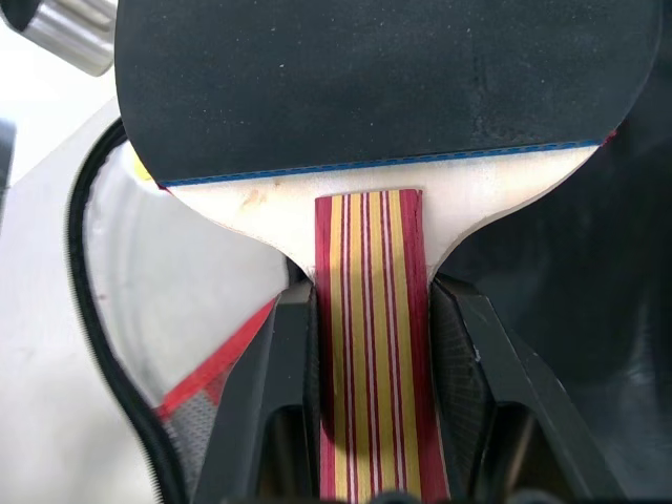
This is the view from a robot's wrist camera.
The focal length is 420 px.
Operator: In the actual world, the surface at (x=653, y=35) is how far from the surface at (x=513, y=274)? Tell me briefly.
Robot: The distance is about 8.7 centimeters.
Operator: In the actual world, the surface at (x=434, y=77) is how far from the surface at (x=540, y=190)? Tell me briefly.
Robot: The distance is about 3.5 centimeters.
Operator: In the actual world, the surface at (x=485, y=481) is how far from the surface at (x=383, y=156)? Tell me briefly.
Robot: The distance is about 6.6 centimeters.
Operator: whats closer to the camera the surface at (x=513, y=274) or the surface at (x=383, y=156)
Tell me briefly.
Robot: Closer: the surface at (x=383, y=156)
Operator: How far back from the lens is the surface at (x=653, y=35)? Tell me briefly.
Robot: Its depth is about 9.1 centimeters.
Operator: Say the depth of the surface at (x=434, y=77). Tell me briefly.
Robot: 9.4 centimeters.
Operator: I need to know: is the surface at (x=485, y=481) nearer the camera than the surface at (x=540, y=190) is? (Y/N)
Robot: Y.
